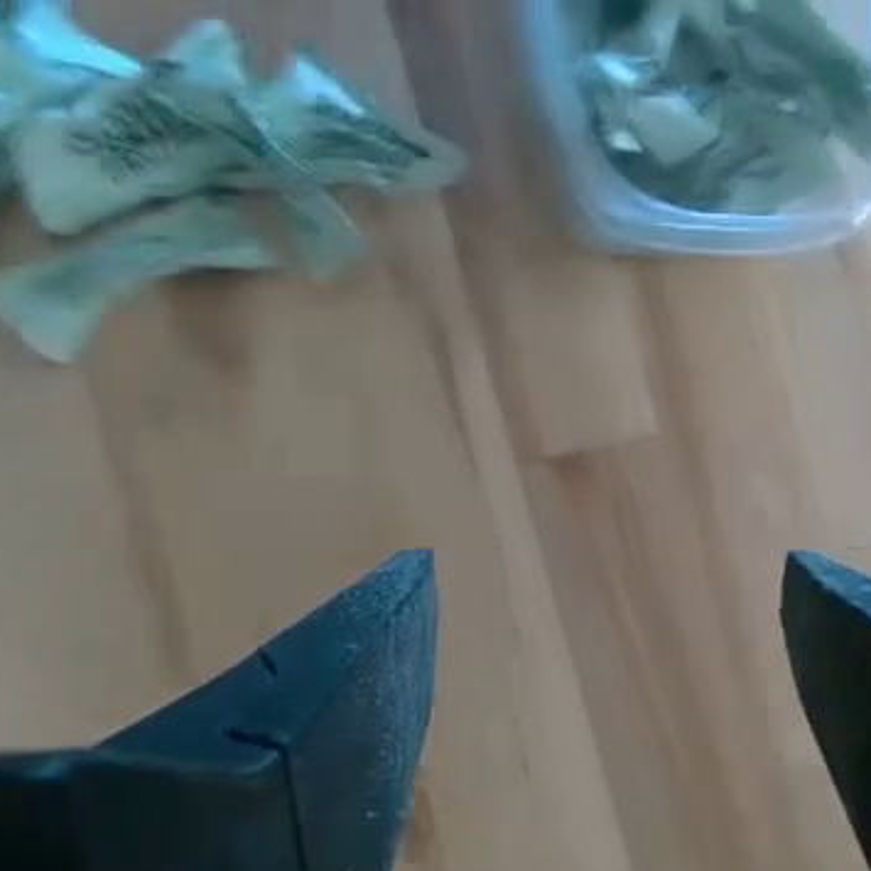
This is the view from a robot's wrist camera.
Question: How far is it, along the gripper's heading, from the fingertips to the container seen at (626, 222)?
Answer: ~98 mm.

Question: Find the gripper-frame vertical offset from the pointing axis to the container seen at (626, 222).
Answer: Up 39 mm.

